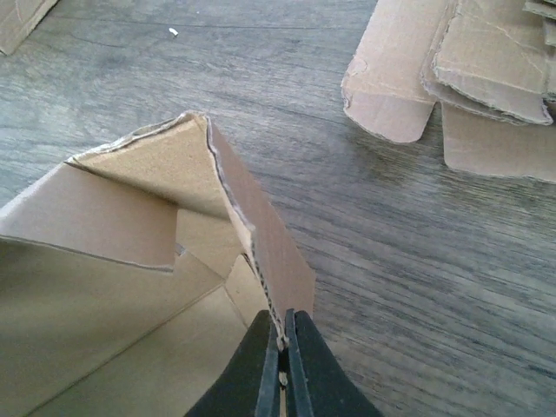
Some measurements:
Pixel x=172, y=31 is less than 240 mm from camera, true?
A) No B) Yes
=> A
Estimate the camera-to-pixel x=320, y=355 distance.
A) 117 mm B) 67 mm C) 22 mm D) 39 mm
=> B
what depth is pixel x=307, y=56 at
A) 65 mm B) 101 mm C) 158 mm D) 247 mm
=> D
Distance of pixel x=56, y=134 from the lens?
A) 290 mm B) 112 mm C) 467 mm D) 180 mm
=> A
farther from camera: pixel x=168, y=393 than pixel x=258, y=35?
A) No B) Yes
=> A
